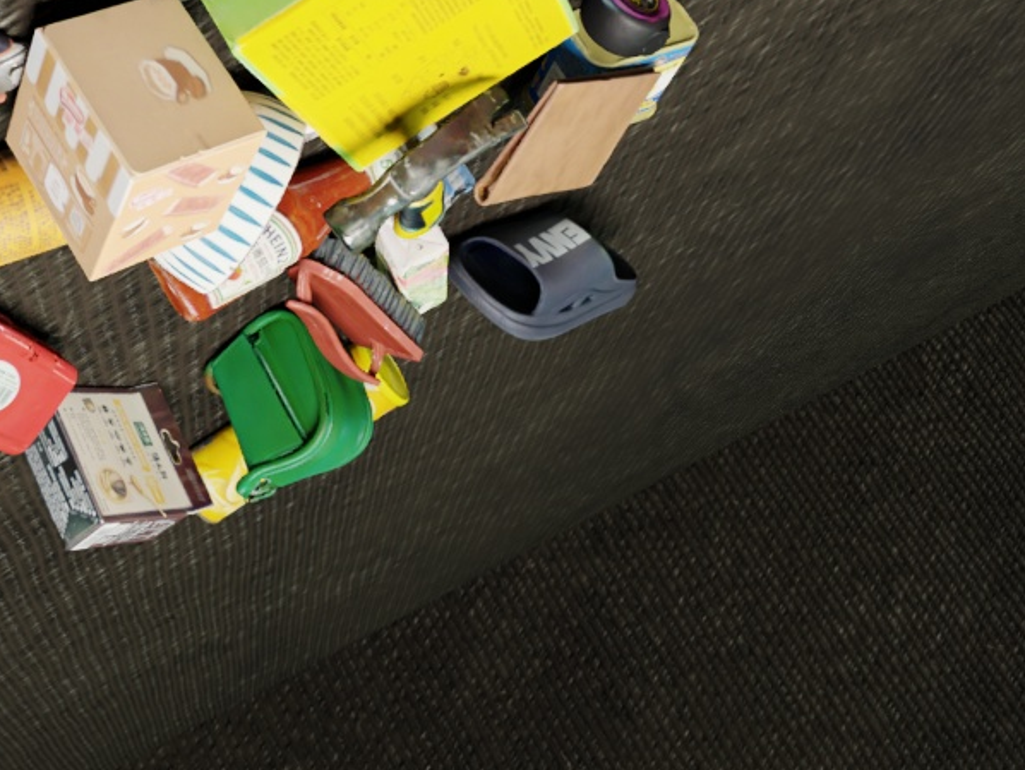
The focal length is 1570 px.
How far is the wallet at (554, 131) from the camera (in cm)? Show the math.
Edge pixels: (477, 202), (654, 76)
True size across the view ≈ 14.5 cm
Size in pixels = √((654 - 477)² + (202 - 76)²) = 217 px
Distance from the camera = focal length · true size / size in pixels = 1570 · 14.5 / 217 = 104.9 cm
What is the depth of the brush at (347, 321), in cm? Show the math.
Edge pixels: (316, 250), (419, 362)
True size across the view ≈ 11.4 cm
Size in pixels = √((419 - 316)² + (362 - 250)²) = 152 px
Distance from the camera = focal length · true size / size in pixels = 1570 · 11.4 / 152 = 117.8 cm
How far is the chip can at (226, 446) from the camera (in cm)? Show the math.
Edge pixels: (196, 515), (406, 382)
True size across the view ≈ 22.2 cm
Size in pixels = √((406 - 196)² + (515 - 382)²) = 249 px
Distance from the camera = focal length · true size / size in pixels = 1570 · 22.2 / 249 = 140.0 cm
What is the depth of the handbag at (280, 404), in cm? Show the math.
Edge pixels: (262, 314), (325, 473)
True size across the view ≈ 13.4 cm
Size in pixels = √((325 - 262)² + (473 - 314)²) = 171 px
Distance from the camera = focal length · true size / size in pixels = 1570 · 13.4 / 171 = 123.0 cm
